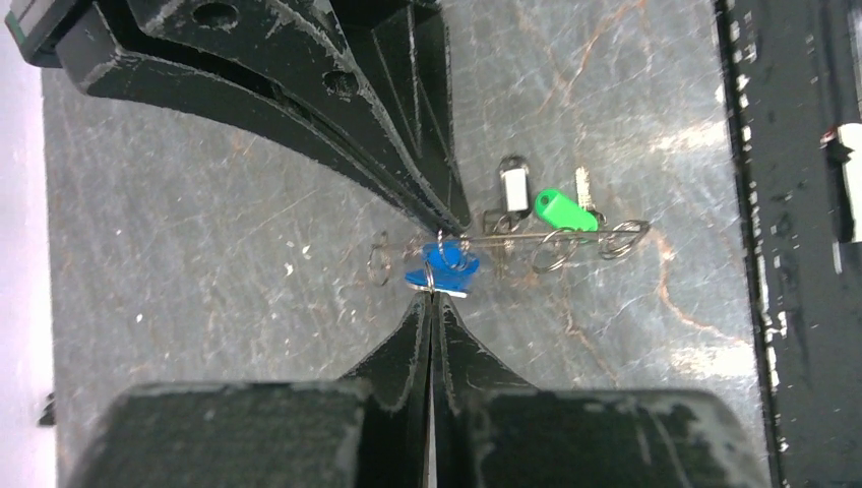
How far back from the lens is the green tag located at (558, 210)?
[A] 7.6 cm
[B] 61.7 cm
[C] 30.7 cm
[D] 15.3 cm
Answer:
[C] 30.7 cm
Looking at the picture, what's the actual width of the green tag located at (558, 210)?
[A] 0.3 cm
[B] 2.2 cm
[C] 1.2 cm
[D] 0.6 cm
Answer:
[B] 2.2 cm
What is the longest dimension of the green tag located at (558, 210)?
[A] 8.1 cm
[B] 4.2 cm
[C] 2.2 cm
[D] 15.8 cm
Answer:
[B] 4.2 cm
